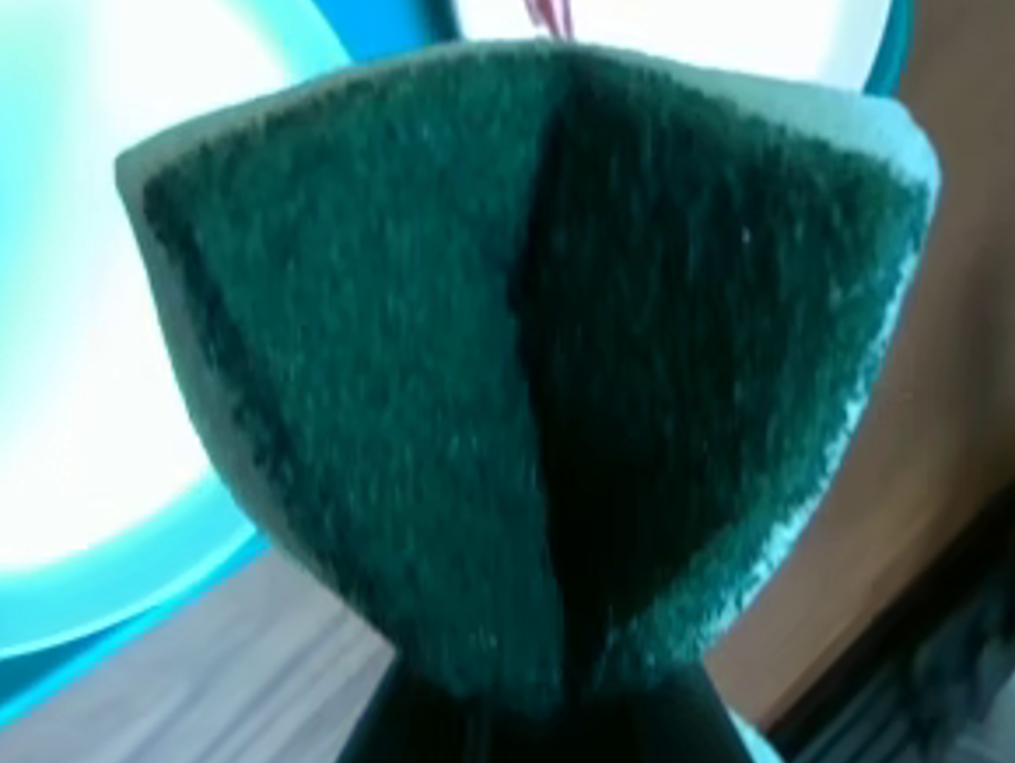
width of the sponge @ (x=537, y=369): 46 millimetres
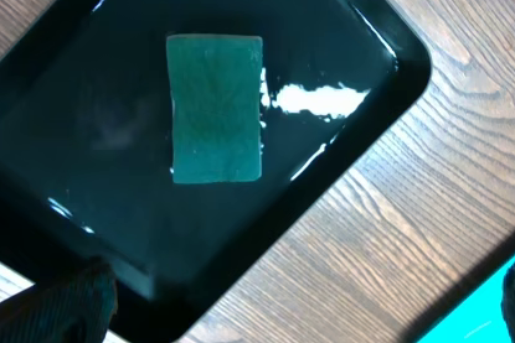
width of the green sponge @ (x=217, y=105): 52 millimetres
